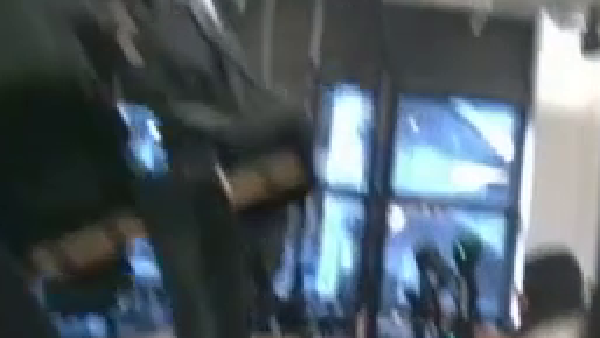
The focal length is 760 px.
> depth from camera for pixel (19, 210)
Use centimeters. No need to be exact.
Roughly 28 cm from the viewpoint.
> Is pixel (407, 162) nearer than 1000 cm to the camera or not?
Yes
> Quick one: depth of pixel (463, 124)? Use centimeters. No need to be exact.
That's 510 cm.
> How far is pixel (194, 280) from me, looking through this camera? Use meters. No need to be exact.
0.27 m, roughly.
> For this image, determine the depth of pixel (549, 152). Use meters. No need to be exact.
About 4.86 m from the camera.
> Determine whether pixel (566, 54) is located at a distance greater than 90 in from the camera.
Yes
